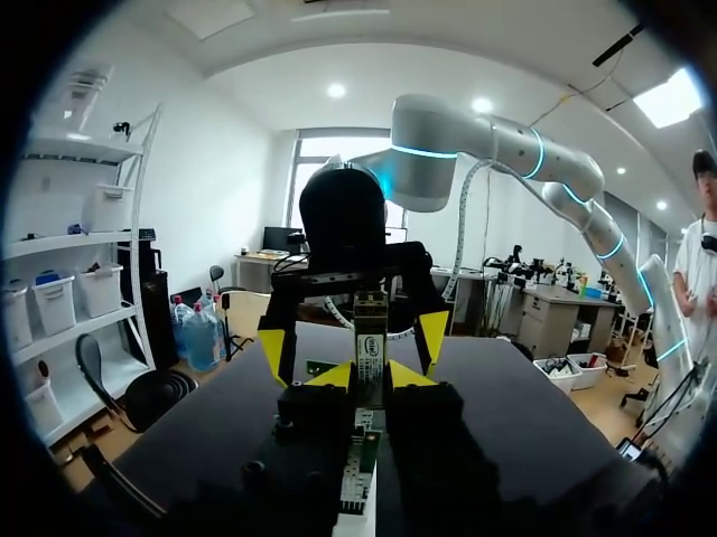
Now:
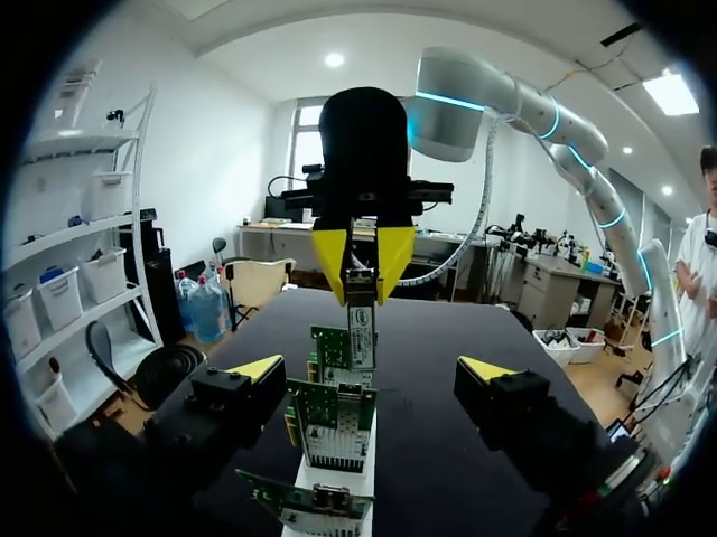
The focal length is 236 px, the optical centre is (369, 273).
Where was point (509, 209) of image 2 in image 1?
[506, 240]
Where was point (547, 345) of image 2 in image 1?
[548, 374]
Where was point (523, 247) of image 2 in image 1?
[521, 278]
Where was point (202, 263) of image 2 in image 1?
[198, 290]
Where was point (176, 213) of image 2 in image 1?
[175, 236]
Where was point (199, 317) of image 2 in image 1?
[194, 344]
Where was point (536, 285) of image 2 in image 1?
[535, 315]
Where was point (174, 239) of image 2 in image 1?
[171, 264]
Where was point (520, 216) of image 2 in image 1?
[517, 247]
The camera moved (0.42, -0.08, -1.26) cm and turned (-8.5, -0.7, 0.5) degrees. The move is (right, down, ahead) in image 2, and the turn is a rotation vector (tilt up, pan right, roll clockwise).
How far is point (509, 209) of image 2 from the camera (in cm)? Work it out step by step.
In image 1: (506, 240)
Lens distortion: too large to triangulate
Depth by eye ≈ 261.4 cm
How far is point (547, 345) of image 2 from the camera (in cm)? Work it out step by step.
In image 1: (548, 374)
Lens distortion: too large to triangulate
Depth by eye ≈ 136.2 cm
